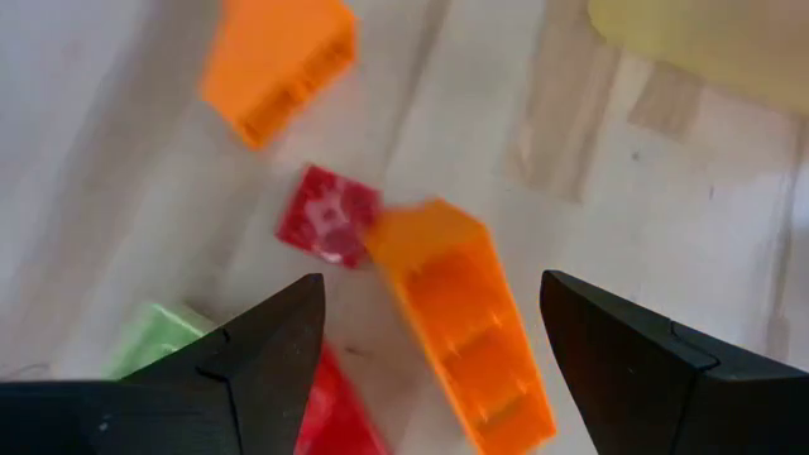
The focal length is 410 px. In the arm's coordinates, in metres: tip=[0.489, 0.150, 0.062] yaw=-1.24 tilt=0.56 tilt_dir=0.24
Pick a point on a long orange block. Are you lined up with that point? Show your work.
Long orange block: pixel (462, 322)
Going straight down, the gripper lands at: (434, 296)
Error right in the picture ~ 0.009 m
Error up in the picture ~ -0.007 m
Picture right, in the arm's axes = (cos(yaw), sin(yaw)) = (cos(-1.24), sin(-1.24)) = (0.325, -0.946)
Picture up, in the arm's axes = (-sin(yaw), cos(yaw)) = (0.946, 0.325)
Move = error right * picture right + error up * picture up = 0.009 * (0.325, -0.946) + (-0.007) * (0.946, 0.325) = (-0.004, -0.011) m
Goal = tip + move = (0.489, 0.150) + (-0.004, -0.011) = (0.485, 0.139) m
Length of the move = sqrt((-0.004)**2 + (-0.011)**2) = 0.012 m
Lined up (within 0.02 m)? 0.012 < 0.02, so yes
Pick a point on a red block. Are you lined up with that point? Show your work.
Red block: pixel (331, 214)
Going straight down, the gripper lands at: (434, 296)
Error right in the picture ~ -0.034 m
Error up in the picture ~ 0.032 m
Picture right, in the arm's axes = (cos(yaw), sin(yaw)) = (cos(-1.24), sin(-1.24)) = (0.325, -0.946)
Picture up, in the arm's axes = (-sin(yaw), cos(yaw)) = (0.946, 0.325)
Move = error right * picture right + error up * picture up = -0.034 * (0.325, -0.946) + 0.032 * (0.946, 0.325) = (0.019, 0.043) m
Goal = tip + move = (0.489, 0.150) + (0.019, 0.043) = (0.508, 0.193) m
Length of the move = sqrt(0.019**2 + 0.043**2) = 0.047 m
Lined up (within 0.02 m)? 0.047 >= 0.02, so no
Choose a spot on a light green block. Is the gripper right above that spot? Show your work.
Light green block: pixel (159, 341)
Going straight down, the gripper lands at: (434, 296)
Error right in the picture ~ -0.091 m
Error up in the picture ~ -0.014 m
Picture right, in the arm's axes = (cos(yaw), sin(yaw)) = (cos(-1.24), sin(-1.24)) = (0.325, -0.946)
Picture up, in the arm's axes = (-sin(yaw), cos(yaw)) = (0.946, 0.325)
Move = error right * picture right + error up * picture up = -0.091 * (0.325, -0.946) + (-0.014) * (0.946, 0.325) = (-0.043, 0.082) m
Goal = tip + move = (0.489, 0.150) + (-0.043, 0.082) = (0.446, 0.232) m
Length of the move = sqrt((-0.043)**2 + 0.082**2) = 0.093 m
Lined up (within 0.02 m)? 0.093 >= 0.02, so no
